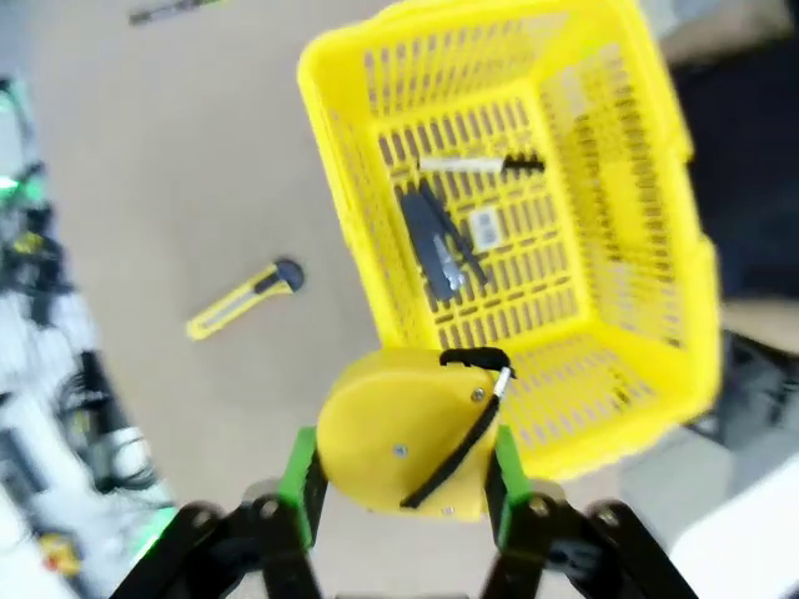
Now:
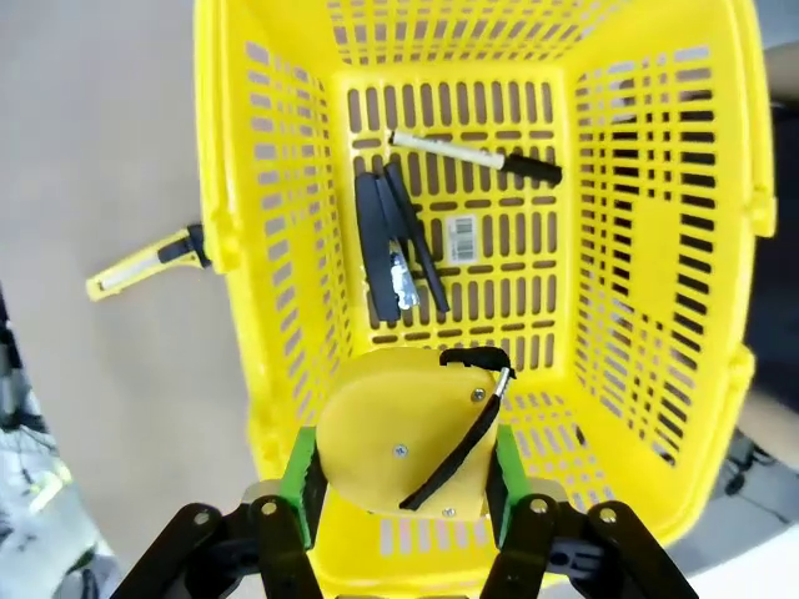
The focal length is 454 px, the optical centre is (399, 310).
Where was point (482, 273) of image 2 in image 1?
[506, 252]
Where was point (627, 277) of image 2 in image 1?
[611, 223]
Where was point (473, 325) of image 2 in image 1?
[508, 293]
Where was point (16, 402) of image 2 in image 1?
[108, 467]
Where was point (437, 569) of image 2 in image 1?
[528, 459]
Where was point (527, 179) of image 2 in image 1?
[522, 170]
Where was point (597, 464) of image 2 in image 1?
[629, 369]
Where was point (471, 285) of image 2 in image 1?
[499, 262]
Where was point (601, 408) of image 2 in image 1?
[621, 330]
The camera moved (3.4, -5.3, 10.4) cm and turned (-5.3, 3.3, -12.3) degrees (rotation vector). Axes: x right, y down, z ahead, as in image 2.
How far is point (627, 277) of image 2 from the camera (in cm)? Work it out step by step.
Match in image 1: (611, 223)
Lens distortion: too large to triangulate
Depth: about 29.4 cm
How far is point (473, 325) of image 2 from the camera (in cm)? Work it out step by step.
Match in image 1: (508, 293)
Lens distortion: small
With the camera's turn undone = (508, 293) rotated by (5.3, -3.3, 12.3) degrees = (487, 272)
Disparity in y = 272 - 325 = -53 px
Pixels from centre = 272 - 310 = -38 px
Depth = (focal length * move down - pixels from centre * move ahead) / disparity = (454 * (-5.3) - (-38) * 10.4) / (-53) = (-2406.2 - (-395.2)) / (-53) = -2011 / (-53) = 37.9 cm
